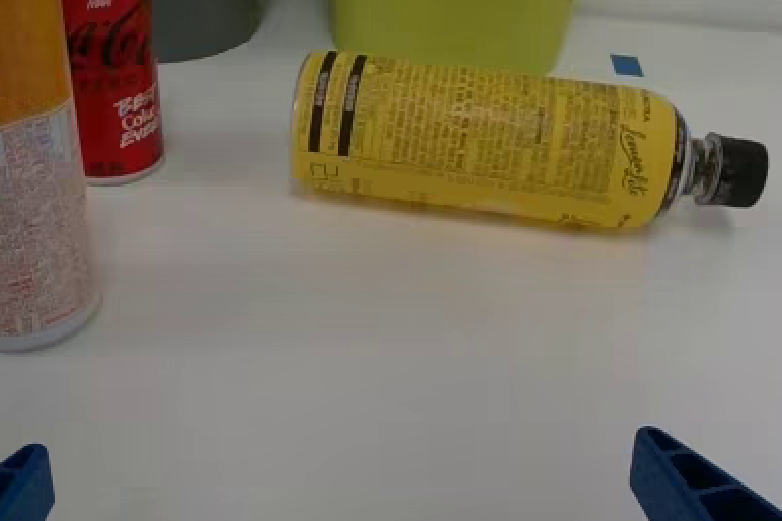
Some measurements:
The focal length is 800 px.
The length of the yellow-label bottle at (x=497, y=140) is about 20.5 centimeters.
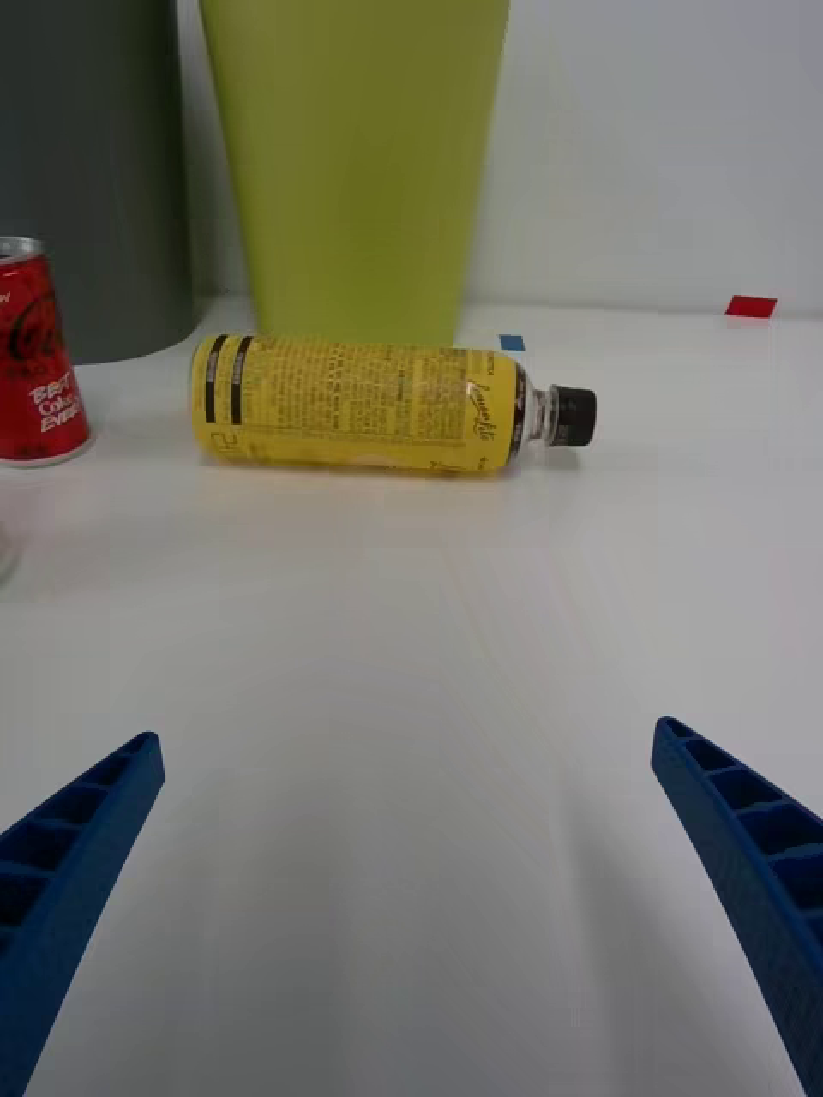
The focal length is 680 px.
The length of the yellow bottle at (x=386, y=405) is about 20.4 centimeters.
